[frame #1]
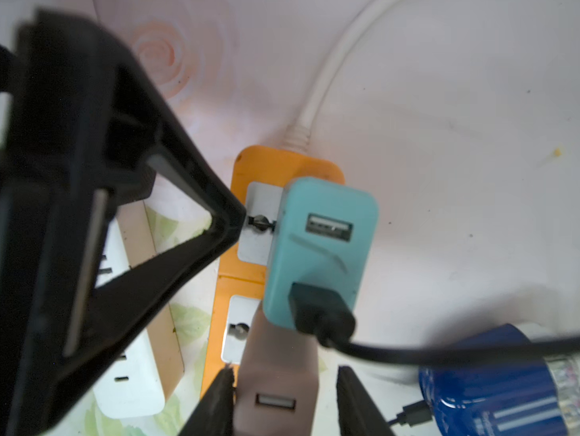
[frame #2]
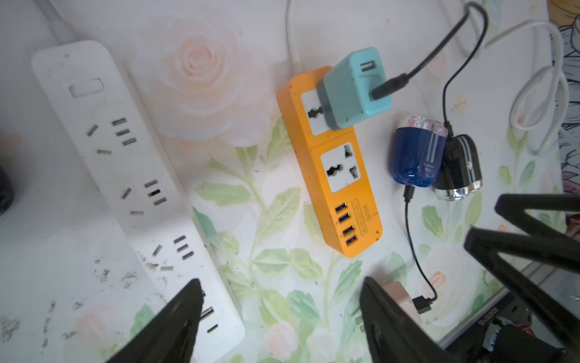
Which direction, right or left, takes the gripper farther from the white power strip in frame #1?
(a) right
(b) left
a

